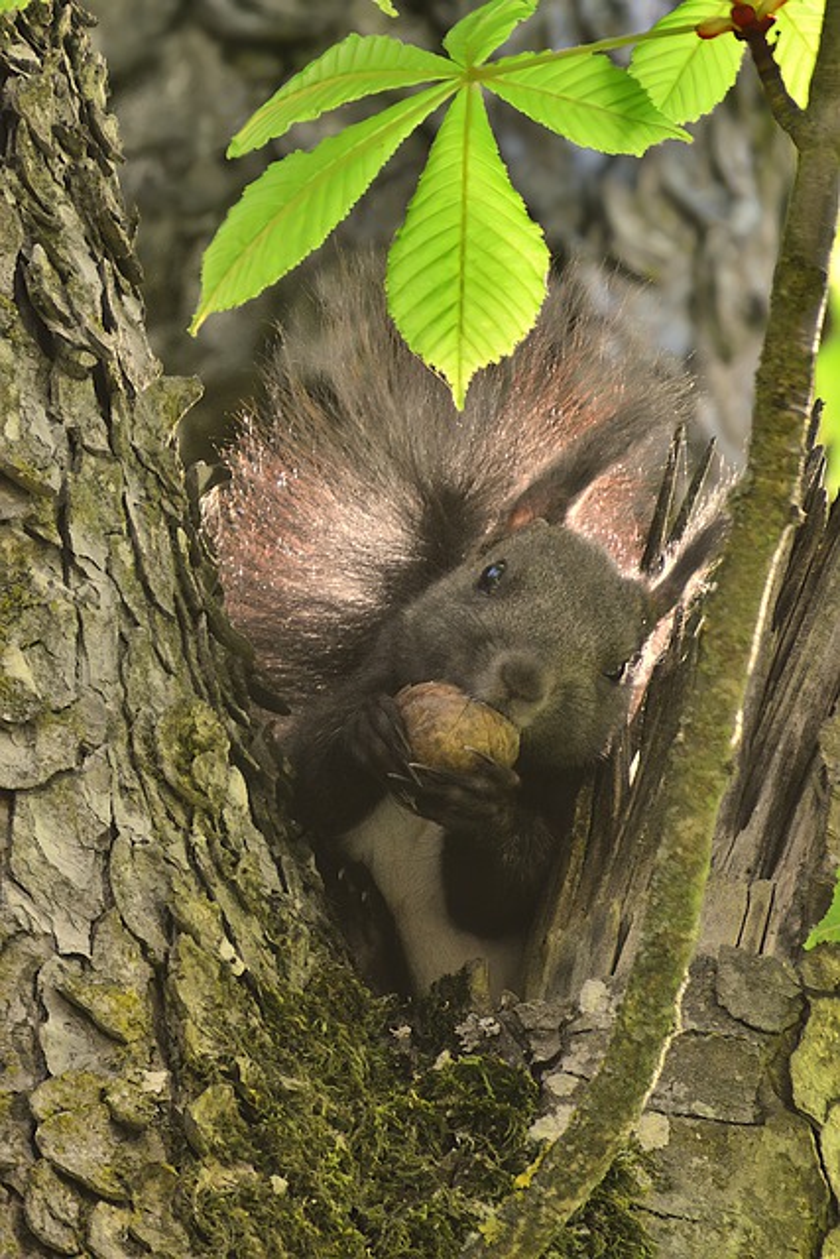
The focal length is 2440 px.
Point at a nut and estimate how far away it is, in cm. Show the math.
Position in the image: (455, 728)
Edges: (398, 705), (518, 754)
Size in pixels = sqrt((518 - 398)^2 + (754 - 705)^2) = 130 px
Real size ≈ 3.8 cm
Distance from the camera = focal length * real size / size in pixels = 2440 * 3.8 / 130 = 71.3 cm
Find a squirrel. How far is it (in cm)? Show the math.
Position in the image: (449, 599)
Edges: (425, 988), (555, 286)
Size in pixels = sqrt((555 - 425)^2 + (988 - 286)^2) = 714 px
Real size ≈ 23.4 cm
Distance from the camera = focal length * real size / size in pixels = 2440 * 23.4 / 714 = 80.0 cm
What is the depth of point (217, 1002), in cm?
55.9
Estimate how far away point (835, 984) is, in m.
0.60
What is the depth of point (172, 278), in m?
0.91
